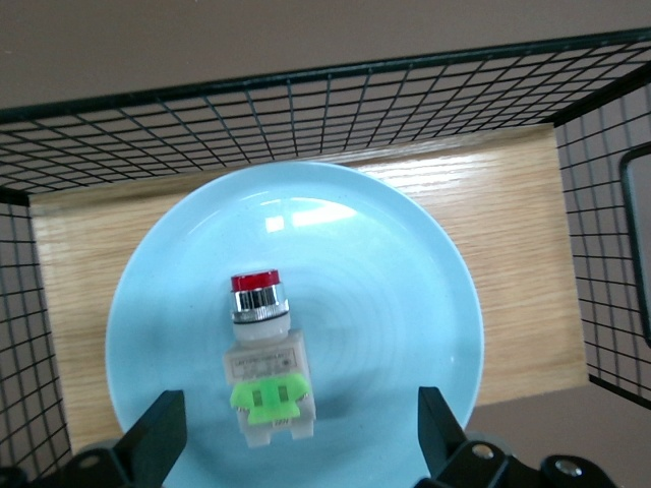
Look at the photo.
Question: Which is nearer to the fingers' tips: the plate located at (387, 295) or the button located at (263, 358)?
Answer: Looks like the button.

